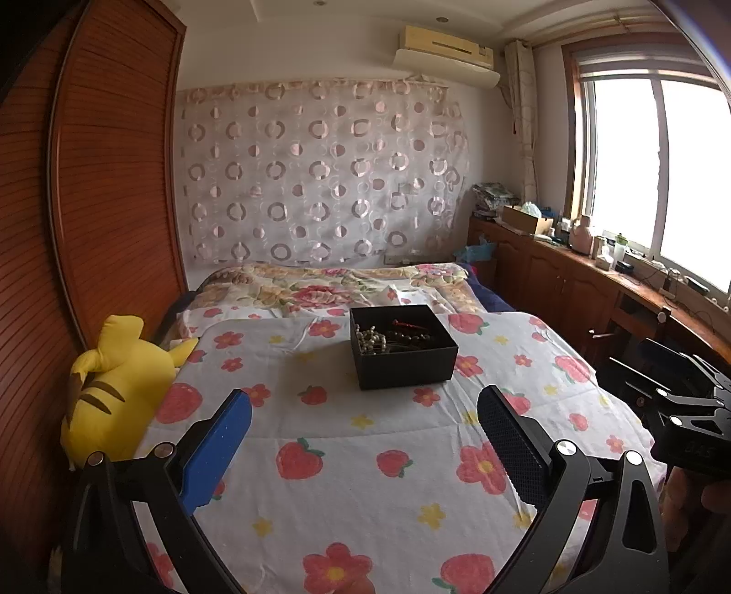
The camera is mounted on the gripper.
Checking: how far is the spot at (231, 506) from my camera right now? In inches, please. The camera is 7.5 in from the spot at (231, 506).
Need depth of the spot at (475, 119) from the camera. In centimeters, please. 182.8 cm from the camera.
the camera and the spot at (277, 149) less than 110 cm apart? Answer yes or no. No.
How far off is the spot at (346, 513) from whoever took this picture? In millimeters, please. Roughly 201 mm.
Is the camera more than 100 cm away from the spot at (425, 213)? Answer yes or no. Yes.
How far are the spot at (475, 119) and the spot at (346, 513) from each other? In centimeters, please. Close to 259.4 cm.
